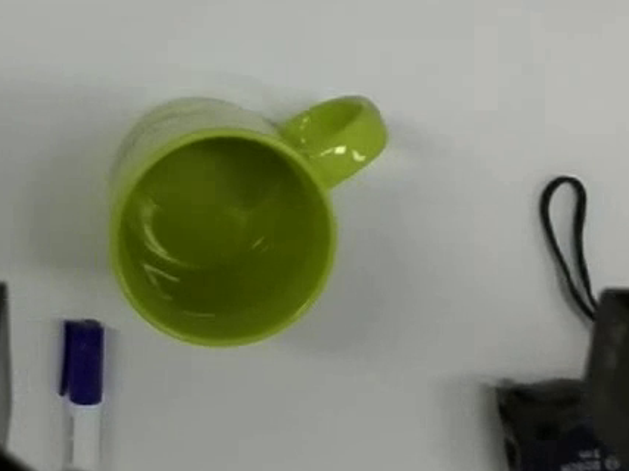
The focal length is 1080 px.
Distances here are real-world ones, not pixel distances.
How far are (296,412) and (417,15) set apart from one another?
19.7 centimetres

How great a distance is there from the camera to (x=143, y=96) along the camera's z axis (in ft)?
1.593

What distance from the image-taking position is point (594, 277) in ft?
1.803

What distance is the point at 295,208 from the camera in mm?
462

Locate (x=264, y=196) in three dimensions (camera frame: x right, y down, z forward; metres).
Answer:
(-0.023, -0.017, 0.488)

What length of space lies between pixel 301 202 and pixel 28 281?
0.139m

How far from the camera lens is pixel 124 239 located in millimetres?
430

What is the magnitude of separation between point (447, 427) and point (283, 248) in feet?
0.480

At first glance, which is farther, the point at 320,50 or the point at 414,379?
the point at 414,379

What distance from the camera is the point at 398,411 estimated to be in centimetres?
54.6

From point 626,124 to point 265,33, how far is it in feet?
0.566

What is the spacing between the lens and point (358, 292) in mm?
528

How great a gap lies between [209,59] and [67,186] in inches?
3.44

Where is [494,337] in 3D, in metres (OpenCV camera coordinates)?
(0.083, 0.049, 0.546)

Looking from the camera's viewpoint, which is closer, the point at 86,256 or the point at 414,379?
the point at 86,256

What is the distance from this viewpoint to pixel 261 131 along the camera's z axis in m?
0.407

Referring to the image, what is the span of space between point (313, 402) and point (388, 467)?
51 mm

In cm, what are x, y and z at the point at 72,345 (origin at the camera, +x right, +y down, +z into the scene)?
(-11.2, 5.2, 49.4)

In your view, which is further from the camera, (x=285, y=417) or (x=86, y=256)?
(x=285, y=417)

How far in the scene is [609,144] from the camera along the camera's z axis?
534mm

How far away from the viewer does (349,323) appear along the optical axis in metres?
0.531
